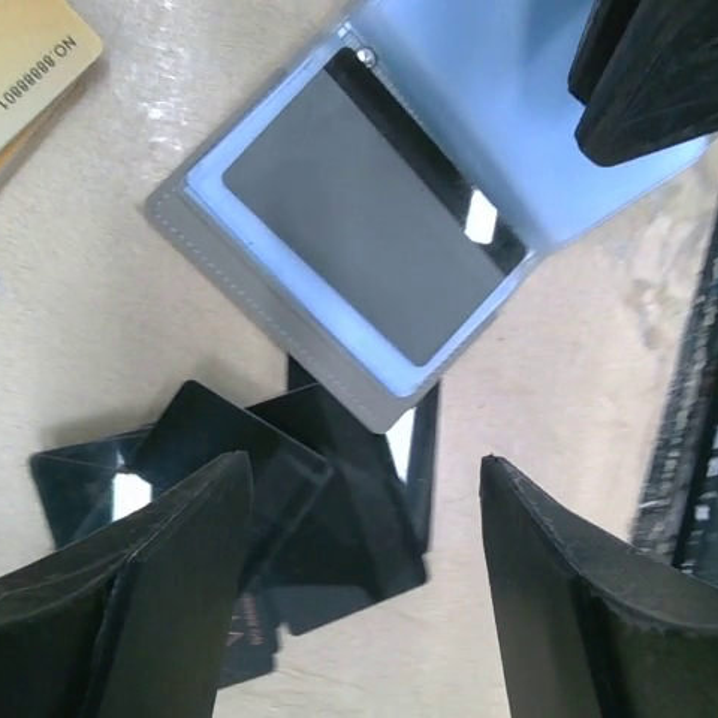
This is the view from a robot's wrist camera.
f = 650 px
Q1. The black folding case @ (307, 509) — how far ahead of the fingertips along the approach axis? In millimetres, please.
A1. 27

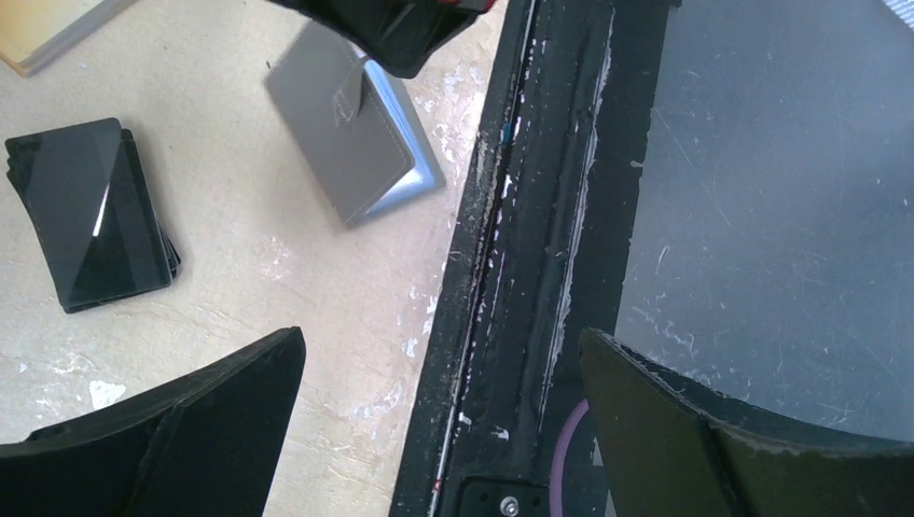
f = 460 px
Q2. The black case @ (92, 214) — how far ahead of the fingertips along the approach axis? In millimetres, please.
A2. 108

